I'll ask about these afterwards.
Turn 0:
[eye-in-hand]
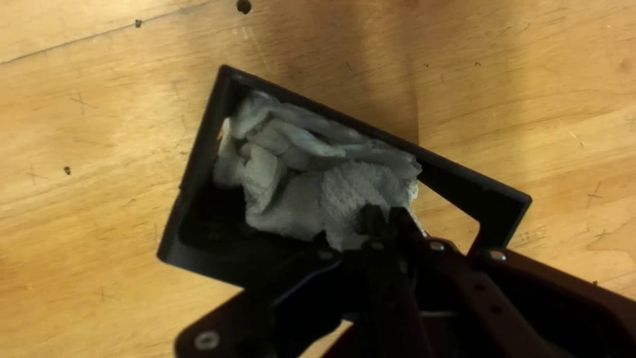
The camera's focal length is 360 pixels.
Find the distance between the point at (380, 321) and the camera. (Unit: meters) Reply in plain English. The depth is 0.08 m.
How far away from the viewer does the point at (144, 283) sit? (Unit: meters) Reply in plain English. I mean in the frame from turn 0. Somewhere near 0.29 m.
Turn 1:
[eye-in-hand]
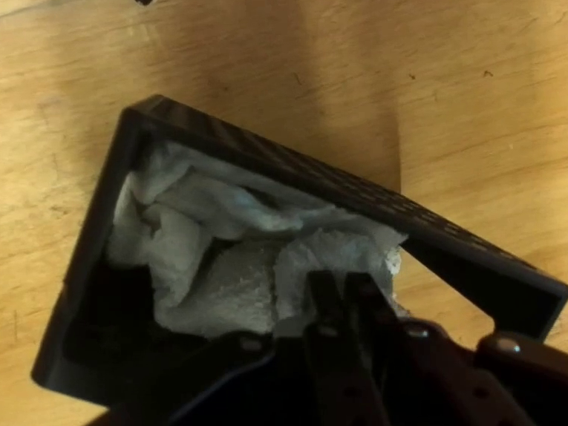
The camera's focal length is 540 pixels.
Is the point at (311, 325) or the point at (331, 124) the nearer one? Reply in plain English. That's the point at (311, 325).
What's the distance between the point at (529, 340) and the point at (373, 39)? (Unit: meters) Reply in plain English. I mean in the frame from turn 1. About 0.18 m apart.
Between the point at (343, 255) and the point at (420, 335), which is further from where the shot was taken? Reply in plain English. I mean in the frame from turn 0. Looks like the point at (343, 255).
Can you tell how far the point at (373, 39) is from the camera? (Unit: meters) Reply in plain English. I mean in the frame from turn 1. It's 0.27 m away.
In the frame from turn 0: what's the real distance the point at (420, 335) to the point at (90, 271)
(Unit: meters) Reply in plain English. Roughly 0.28 m.
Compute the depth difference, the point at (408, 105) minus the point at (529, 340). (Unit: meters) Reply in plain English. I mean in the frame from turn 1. 0.15 m more distance.
